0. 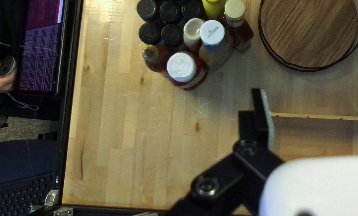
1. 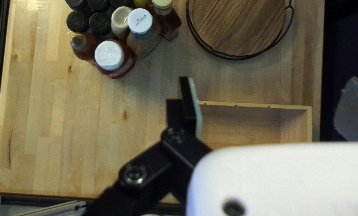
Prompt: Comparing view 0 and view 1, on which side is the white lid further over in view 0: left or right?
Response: right

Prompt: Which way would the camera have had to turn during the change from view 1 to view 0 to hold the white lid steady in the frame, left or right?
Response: right

